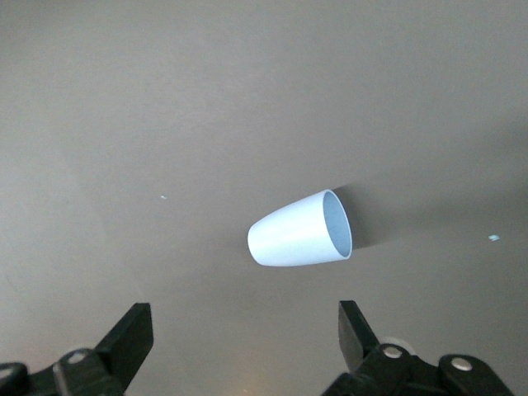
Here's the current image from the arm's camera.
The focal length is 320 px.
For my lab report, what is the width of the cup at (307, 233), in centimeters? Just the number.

6.9

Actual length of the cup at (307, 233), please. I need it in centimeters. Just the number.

11.9

